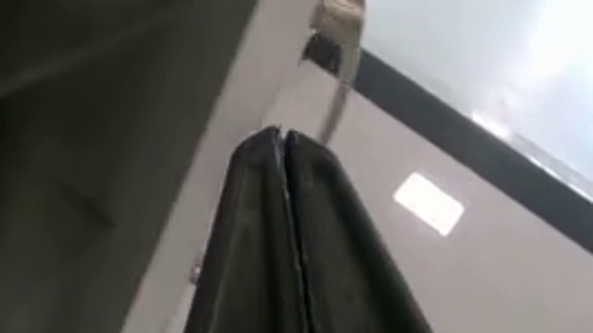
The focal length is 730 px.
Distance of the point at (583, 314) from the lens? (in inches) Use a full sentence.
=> The camera sees the point at (583, 314) at a depth of 54.1 in.
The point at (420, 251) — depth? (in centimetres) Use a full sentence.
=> The point at (420, 251) has a depth from the camera of 130.3 cm.
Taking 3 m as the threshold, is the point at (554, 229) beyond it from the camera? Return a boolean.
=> False
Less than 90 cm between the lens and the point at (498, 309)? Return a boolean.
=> False
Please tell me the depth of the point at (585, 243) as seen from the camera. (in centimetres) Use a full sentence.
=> The camera is separated from the point at (585, 243) by 154.9 cm.
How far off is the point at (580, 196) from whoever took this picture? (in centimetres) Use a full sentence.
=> From where the picture was taken, the point at (580, 196) is about 166.7 cm away.
